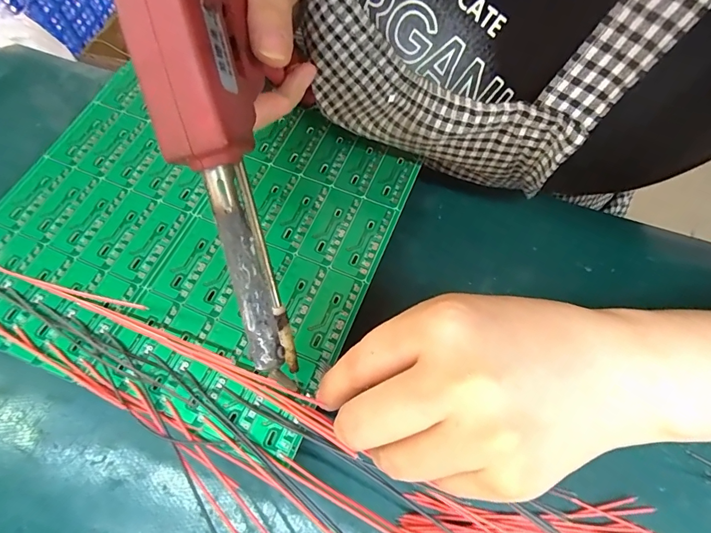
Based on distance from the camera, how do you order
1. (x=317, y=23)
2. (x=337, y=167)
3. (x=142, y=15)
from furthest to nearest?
(x=337, y=167) → (x=317, y=23) → (x=142, y=15)

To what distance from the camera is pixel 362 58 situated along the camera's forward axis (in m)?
0.222

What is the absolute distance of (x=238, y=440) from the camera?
180mm

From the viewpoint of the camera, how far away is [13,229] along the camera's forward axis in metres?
0.220

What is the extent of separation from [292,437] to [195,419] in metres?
0.045

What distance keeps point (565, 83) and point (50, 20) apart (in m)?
1.259

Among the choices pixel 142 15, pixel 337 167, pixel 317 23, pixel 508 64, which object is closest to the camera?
pixel 142 15

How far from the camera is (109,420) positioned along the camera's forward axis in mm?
208

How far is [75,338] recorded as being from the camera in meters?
0.196

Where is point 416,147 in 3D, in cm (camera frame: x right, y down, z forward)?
(3.3, -6.5, 22.0)

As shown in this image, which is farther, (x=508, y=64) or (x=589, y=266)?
(x=589, y=266)

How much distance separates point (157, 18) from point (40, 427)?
207 millimetres

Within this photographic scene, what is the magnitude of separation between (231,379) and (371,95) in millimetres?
172

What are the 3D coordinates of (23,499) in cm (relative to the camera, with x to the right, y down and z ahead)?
(-16.2, 11.4, 19.6)

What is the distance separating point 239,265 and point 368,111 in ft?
0.412

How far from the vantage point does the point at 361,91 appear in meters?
0.235

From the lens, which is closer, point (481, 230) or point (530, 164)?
point (530, 164)

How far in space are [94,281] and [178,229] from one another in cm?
4.9

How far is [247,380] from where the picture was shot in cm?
18.9

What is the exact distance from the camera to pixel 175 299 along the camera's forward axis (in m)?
0.206

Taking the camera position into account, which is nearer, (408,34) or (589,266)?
(408,34)

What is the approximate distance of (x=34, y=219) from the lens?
0.733ft

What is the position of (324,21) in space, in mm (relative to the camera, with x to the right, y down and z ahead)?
(-16, -128, 211)
